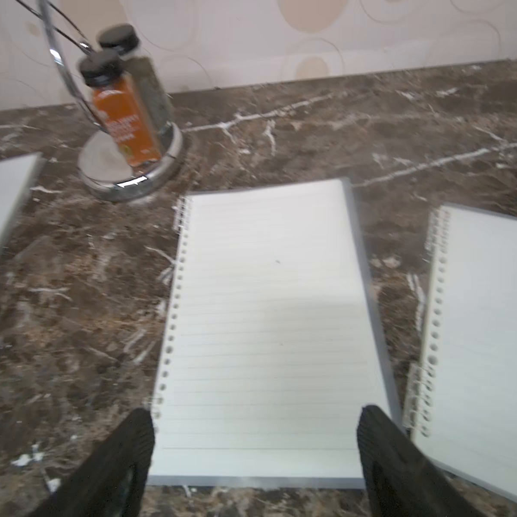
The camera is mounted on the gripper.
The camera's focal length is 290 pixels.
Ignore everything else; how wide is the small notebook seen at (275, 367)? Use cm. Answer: about 18.6 cm
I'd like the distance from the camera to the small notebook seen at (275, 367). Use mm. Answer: about 235 mm
